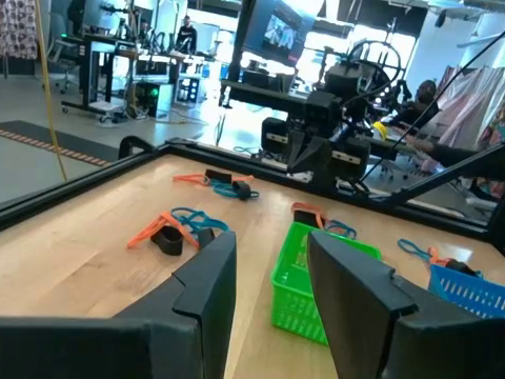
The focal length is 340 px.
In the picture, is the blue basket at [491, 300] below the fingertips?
yes
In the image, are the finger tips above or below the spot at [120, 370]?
above
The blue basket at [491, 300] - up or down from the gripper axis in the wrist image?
down
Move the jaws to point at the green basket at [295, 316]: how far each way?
right 4.1 centimeters and down 16.5 centimeters
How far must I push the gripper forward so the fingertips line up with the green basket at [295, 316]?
approximately 16.8 centimeters
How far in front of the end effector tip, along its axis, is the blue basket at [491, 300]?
approximately 23.9 centimeters
